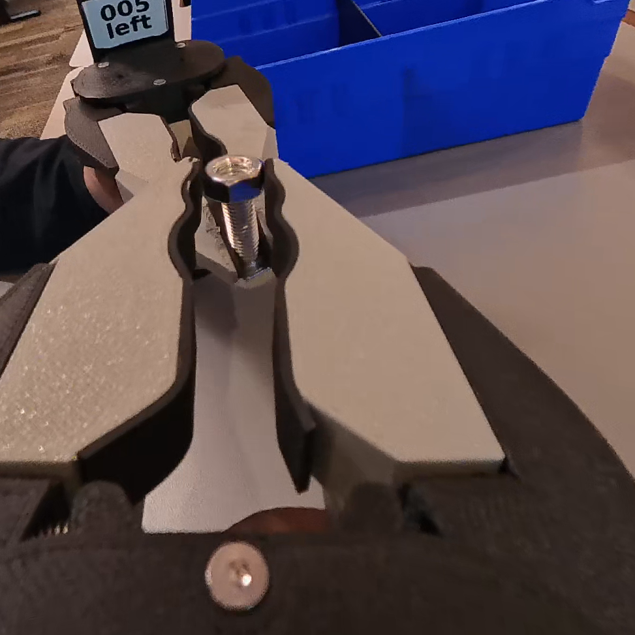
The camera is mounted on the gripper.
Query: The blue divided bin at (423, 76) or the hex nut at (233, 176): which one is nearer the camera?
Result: the hex nut
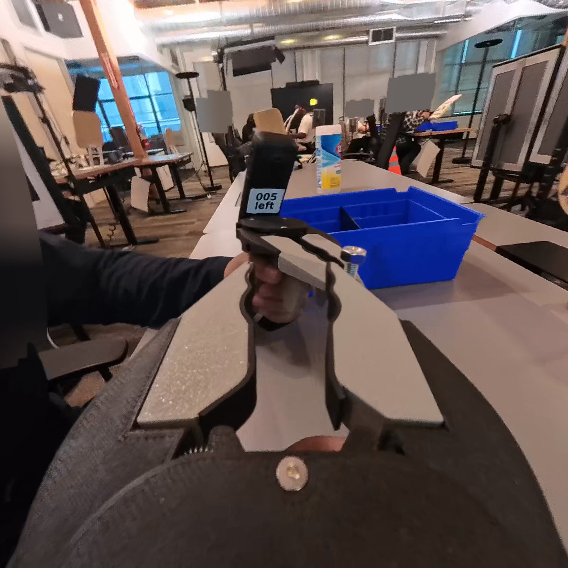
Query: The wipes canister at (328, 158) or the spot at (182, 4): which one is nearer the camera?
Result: the wipes canister at (328, 158)
